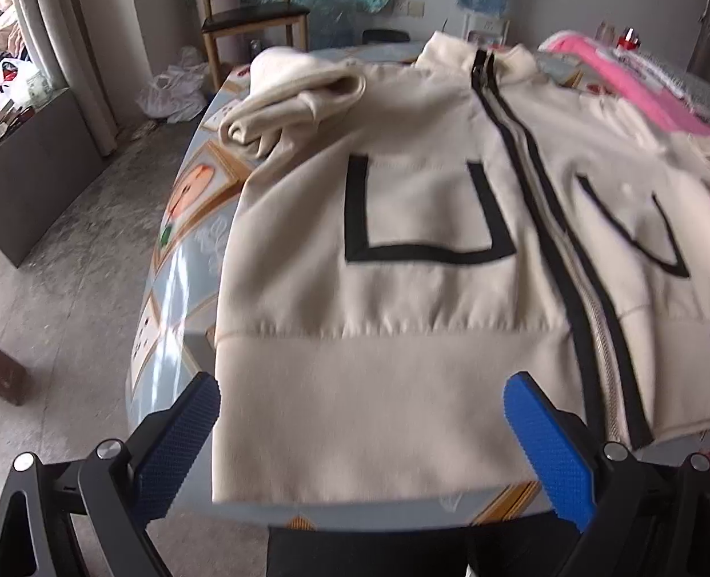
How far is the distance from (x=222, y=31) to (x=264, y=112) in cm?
107.9

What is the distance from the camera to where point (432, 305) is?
193 mm

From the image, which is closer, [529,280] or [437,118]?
[529,280]

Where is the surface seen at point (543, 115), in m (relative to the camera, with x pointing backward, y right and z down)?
(-0.349, 0.233, -0.211)

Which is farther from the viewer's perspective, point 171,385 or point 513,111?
point 513,111

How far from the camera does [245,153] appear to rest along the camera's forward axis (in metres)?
0.296

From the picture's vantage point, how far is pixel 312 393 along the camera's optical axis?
0.167 meters

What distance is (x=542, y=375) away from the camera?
166 millimetres

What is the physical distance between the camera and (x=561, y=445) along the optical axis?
0.227 feet

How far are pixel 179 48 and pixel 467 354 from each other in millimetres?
1794

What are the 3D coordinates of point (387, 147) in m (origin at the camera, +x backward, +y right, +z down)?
(-0.290, 0.028, -0.124)

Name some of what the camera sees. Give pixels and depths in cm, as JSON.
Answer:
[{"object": "patterned table", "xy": [174, 261], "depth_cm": 24.5}, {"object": "cream zip-up jacket", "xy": [415, 296], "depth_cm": 19.7}, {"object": "collar", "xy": [447, 55], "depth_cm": 38.9}, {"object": "wooden chair", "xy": [243, 9], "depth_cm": 103.5}]

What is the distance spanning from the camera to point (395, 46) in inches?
19.52

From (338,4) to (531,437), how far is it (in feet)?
6.011

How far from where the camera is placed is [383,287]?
203mm

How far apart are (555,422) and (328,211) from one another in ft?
0.668

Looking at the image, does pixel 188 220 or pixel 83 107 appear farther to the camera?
pixel 83 107

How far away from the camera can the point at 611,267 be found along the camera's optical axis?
0.199 meters
